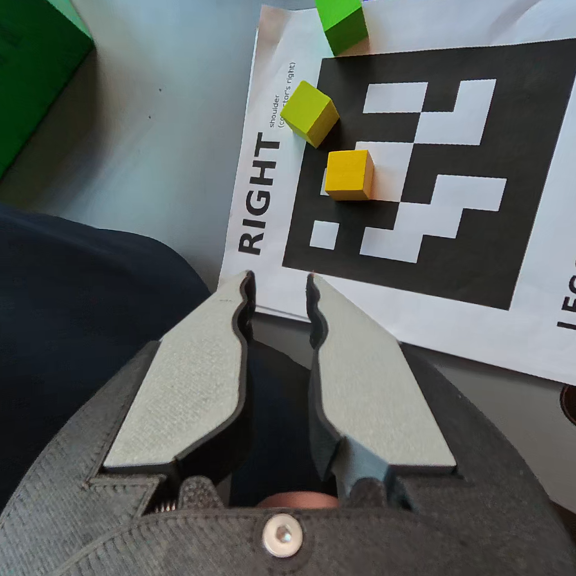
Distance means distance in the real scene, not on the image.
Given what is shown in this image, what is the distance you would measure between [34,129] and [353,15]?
1.182 ft

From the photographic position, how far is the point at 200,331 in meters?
0.098

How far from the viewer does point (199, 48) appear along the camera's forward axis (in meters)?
0.294

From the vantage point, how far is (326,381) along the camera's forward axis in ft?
0.266

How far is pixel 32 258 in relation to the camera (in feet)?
0.545

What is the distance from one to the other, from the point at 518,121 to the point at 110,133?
342mm

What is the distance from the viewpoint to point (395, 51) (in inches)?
9.05

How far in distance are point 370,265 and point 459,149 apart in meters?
0.088

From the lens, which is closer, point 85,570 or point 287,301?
point 85,570

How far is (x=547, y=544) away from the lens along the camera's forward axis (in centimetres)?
5.1

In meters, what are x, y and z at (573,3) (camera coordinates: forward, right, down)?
(0.193, 0.154, -0.153)

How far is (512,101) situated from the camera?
8.00 inches

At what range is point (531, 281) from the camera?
0.195 metres

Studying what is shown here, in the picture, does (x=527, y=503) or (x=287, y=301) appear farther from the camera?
(x=287, y=301)

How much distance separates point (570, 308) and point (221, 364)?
203 millimetres

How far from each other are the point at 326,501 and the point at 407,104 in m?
0.237

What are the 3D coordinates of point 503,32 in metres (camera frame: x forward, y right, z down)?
(0.206, 0.126, -0.148)

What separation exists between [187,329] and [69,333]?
89 mm

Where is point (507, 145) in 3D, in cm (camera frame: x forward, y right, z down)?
(20.3, 12.9, -8.3)

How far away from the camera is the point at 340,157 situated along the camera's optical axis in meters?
0.217
